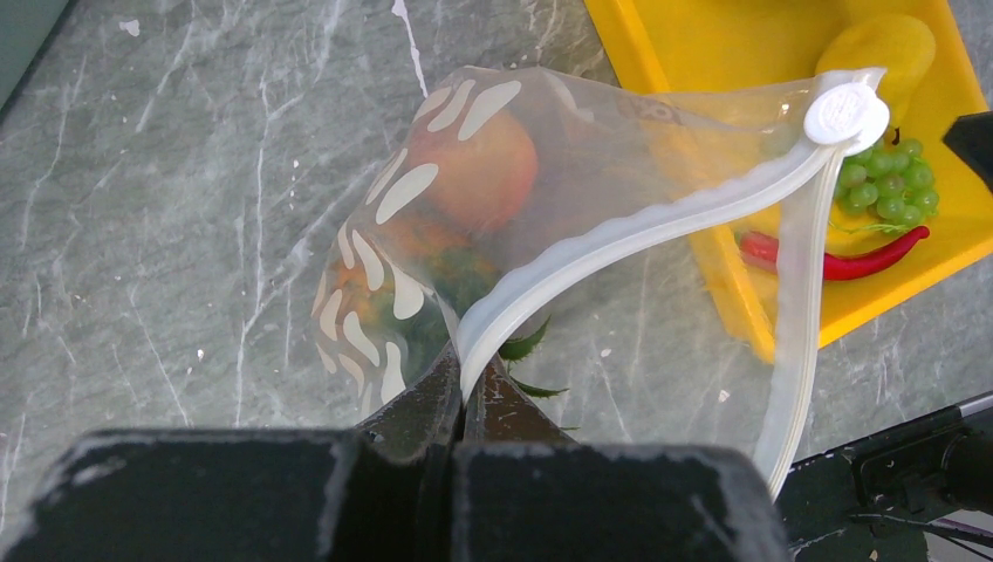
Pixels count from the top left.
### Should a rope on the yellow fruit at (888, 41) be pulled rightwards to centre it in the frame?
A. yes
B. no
B

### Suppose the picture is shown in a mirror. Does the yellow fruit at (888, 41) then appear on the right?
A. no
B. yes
A

